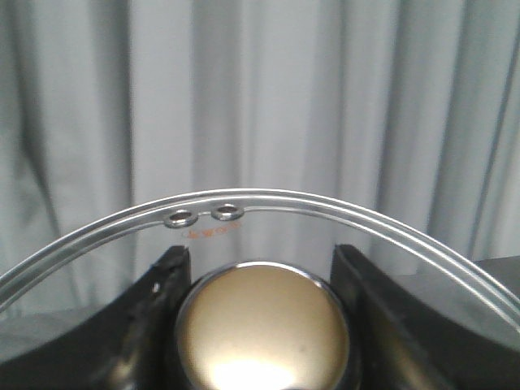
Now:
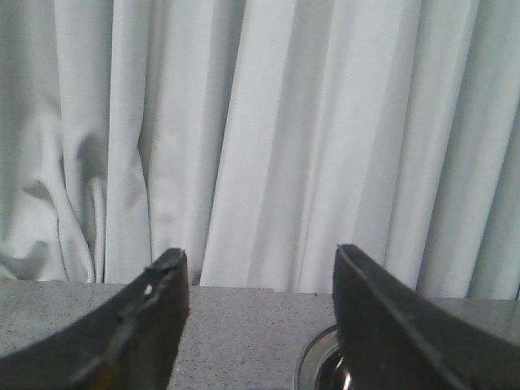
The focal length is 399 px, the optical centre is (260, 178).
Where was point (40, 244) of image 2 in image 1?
out of view
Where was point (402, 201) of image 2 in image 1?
[343, 177]
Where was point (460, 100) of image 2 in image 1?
[396, 61]
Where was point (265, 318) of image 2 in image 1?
hidden
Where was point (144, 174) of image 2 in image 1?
[39, 182]
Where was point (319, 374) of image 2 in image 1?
out of view
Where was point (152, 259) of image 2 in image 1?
[67, 277]
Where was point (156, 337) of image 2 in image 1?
on the gripper
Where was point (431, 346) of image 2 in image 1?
on the gripper
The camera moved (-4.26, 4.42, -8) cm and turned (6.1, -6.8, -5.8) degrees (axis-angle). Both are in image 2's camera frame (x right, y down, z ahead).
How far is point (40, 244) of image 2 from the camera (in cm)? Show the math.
Same point in image 1: out of view, so can't triangulate
Estimated depth ≈ 61.5 cm
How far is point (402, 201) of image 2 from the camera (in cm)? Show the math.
Same point in image 1: (343, 177)
Lens distortion: small
Without the rotation = (343, 177) rotated by (-6.1, 6.8, 5.8) degrees = (392, 231)
Disparity in y = 231 − 201 = 30 px
Pixels from centre = 231 − 178 = 53 px
Depth = (focal length × move down − pixels from centre × move ahead) / disparity = (399 × 4.42 − 53 × (-8)) / 30 = (1763.58 − (-424)) / 30 = 2187.58 / 30 = 72.9 cm
